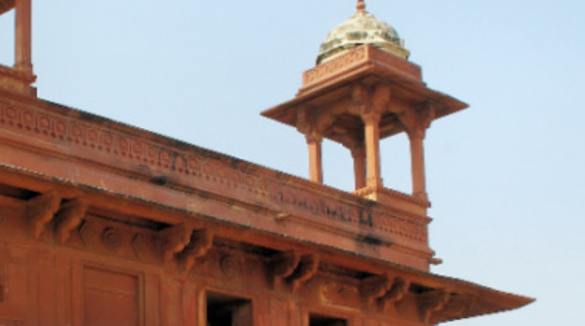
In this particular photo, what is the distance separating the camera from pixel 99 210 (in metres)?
18.5

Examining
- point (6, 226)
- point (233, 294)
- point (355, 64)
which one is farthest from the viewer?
point (355, 64)

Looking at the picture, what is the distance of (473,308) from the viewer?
25.1 metres

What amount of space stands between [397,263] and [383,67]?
3852mm

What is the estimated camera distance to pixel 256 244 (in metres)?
20.5

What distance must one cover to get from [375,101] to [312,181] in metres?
2.57

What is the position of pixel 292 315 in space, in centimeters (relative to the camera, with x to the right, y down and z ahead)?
(0, 252, 2145)

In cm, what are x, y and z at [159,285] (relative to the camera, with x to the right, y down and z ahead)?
(-198, 182, 1933)

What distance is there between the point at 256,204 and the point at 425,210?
5021 millimetres

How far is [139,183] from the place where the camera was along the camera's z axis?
1945 centimetres

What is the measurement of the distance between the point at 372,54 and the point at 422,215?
3.25 m

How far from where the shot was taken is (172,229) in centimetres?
1922

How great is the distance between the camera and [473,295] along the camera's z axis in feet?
79.2

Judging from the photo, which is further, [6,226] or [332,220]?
[332,220]

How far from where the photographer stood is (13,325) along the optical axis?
16994mm

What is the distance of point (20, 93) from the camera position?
18.1 m

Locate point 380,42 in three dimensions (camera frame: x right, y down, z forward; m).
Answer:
(1.68, -2.31, 25.46)

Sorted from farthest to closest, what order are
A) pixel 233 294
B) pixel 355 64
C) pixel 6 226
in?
pixel 355 64 > pixel 233 294 > pixel 6 226

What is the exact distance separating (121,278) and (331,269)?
15.6ft

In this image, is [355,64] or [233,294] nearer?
[233,294]

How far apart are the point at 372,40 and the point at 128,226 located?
8157 mm

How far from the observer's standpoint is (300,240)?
808 inches

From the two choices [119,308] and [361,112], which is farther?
[361,112]
